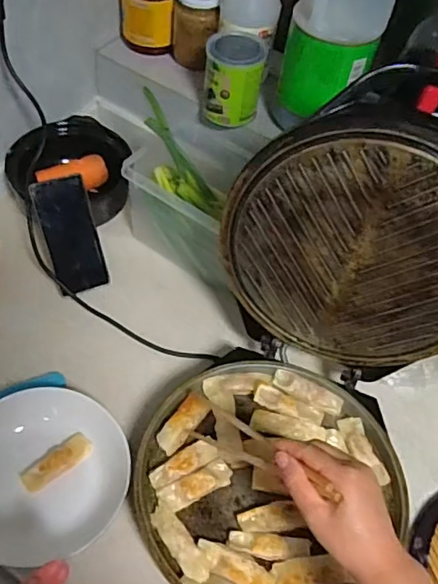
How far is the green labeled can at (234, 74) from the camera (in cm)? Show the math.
Opposite edges: (238, 33), (229, 129)
True size ~ 14.0 cm
Size in the image = sqrt((238 - 229)**2 + (129 - 33)**2) = 96 px
Focal length ~ 560 px
Distance = focal length * true size / size in the image = 560 * 14.0 / 96 = 81.7 cm
